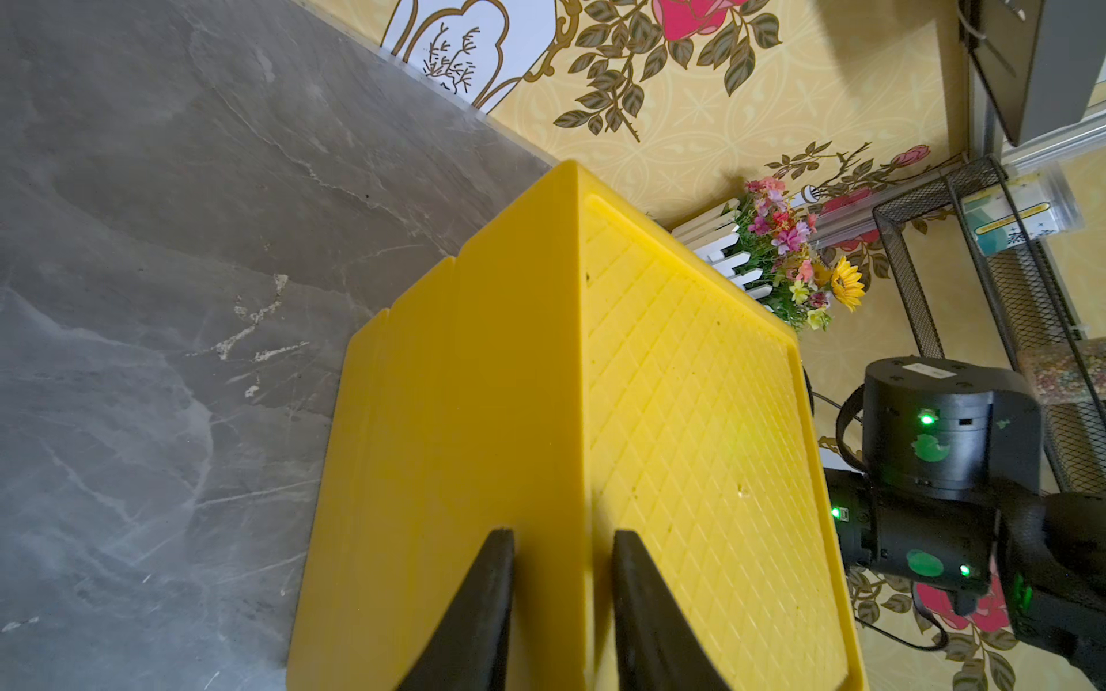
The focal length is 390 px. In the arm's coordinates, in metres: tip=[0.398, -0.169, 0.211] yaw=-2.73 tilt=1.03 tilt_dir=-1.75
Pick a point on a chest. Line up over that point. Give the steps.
Chest: pixel (478, 389)
Spot straight below the gripper: (327, 506)
Offset right in the picture ~ -0.010 m, ignoring height (the point only appears right of the landing spot because of the viewpoint)
Offset up in the picture ~ 0.040 m
Picture right, in the arm's axes = (cos(yaw), sin(yaw)) = (cos(-2.73), sin(-2.73)) = (-0.916, -0.400)
Picture up, in the arm's axes = (-sin(yaw), cos(yaw)) = (0.400, -0.916)
Move = offset right * picture right + offset up * picture up = -0.010 * (-0.916, -0.400) + 0.040 * (0.400, -0.916) = (0.025, -0.033) m
Goal = tip + move = (0.398, -0.169) + (0.025, -0.033) = (0.423, -0.202) m
Distance to move = sqrt(0.025**2 + (-0.033)**2) = 0.041 m
Lined up to begin with (within 0.02 m)? 0.041 >= 0.02, so no
